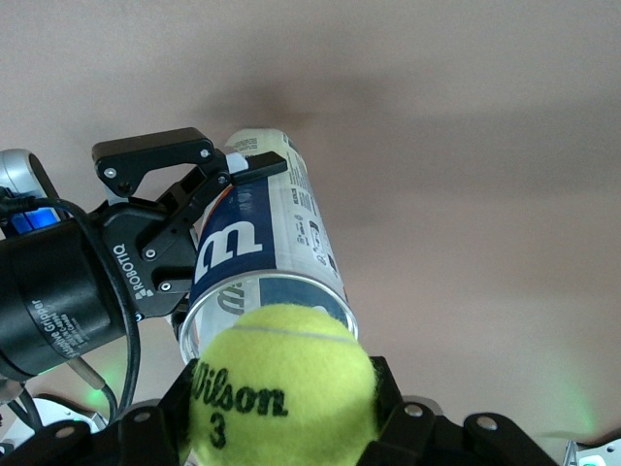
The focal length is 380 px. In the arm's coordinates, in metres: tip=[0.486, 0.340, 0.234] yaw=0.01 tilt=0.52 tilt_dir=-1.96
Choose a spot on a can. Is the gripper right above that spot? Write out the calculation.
Can: pixel (266, 252)
Spot straight below the gripper: (352, 160)
Offset right in the picture ≈ -0.015 m
Offset up in the picture ≈ 0.042 m, ignoring height (the point only appears below the landing spot because of the viewpoint)
Picture right, in the arm's axes = (cos(yaw), sin(yaw)) = (cos(0.01), sin(0.01)) = (1.000, 0.010)
Picture up, in the arm's axes = (-sin(yaw), cos(yaw)) = (-0.010, 1.000)
Move = offset right · picture right + offset up · picture up = -0.015 · (1.000, 0.010) + 0.042 · (-0.010, 1.000) = (-0.015, 0.042) m
Target = tip + move = (0.486, 0.340) + (-0.015, 0.042) = (0.471, 0.382) m
Length of the move = √((-0.015)² + 0.042²) = 0.045 m
Lined up (within 0.02 m)? 0.045 ≥ 0.02, so no
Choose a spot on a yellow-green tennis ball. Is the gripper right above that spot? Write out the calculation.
Yellow-green tennis ball: pixel (283, 395)
Spot straight below the gripper: (352, 160)
Offset right in the picture ≈ 0.010 m, ignoring height (the point only appears left of the landing spot because of the viewpoint)
Offset up in the picture ≈ 0.040 m, ignoring height (the point only appears below the landing spot because of the viewpoint)
Picture right, in the arm's axes = (cos(yaw), sin(yaw)) = (cos(0.01), sin(0.01)) = (1.000, 0.010)
Picture up, in the arm's axes = (-sin(yaw), cos(yaw)) = (-0.010, 1.000)
Move = offset right · picture right + offset up · picture up = 0.010 · (1.000, 0.010) + 0.040 · (-0.010, 1.000) = (0.010, 0.040) m
Target = tip + move = (0.486, 0.340) + (0.010, 0.040) = (0.496, 0.380) m
Length of the move = √(0.010² + 0.040²) = 0.041 m
Lined up (within 0.02 m)? 0.041 ≥ 0.02, so no
